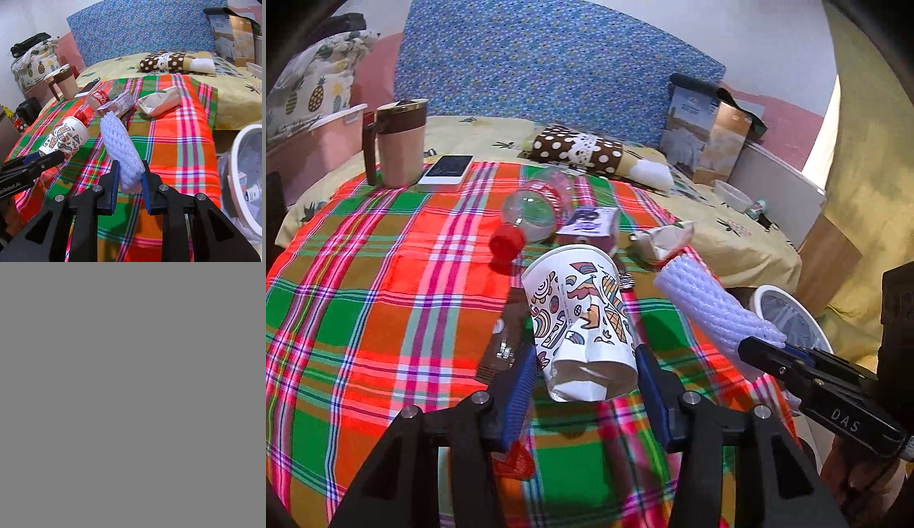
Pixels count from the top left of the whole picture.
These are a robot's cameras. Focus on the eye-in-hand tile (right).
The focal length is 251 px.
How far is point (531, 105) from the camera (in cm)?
106.5
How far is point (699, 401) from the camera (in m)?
0.072
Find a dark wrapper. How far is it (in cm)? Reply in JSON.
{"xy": [505, 341], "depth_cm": 16.3}
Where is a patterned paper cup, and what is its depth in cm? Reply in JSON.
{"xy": [580, 321], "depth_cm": 10.6}
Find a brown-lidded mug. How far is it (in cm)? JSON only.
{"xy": [395, 142], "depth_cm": 23.1}
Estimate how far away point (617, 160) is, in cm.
70.7
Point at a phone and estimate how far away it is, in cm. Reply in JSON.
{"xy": [449, 171], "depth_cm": 32.6}
